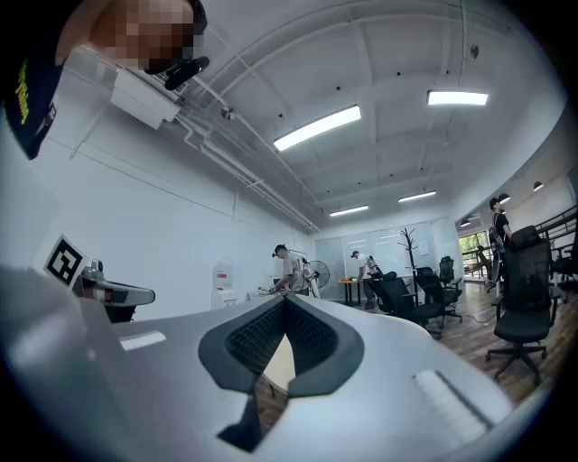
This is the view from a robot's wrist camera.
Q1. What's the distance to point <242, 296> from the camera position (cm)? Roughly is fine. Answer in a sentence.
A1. Measured from the camera, point <242, 296> is 231 centimeters away.

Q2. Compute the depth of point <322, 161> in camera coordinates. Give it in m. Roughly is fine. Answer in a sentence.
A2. The camera sees point <322, 161> at a depth of 3.28 meters.

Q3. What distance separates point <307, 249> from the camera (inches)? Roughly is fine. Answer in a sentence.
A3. The camera sees point <307, 249> at a depth of 205 inches.

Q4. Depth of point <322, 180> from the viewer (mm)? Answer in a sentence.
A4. In camera coordinates, point <322, 180> has a depth of 4023 millimeters.

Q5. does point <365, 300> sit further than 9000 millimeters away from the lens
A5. no

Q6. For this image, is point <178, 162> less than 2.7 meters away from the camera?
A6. yes

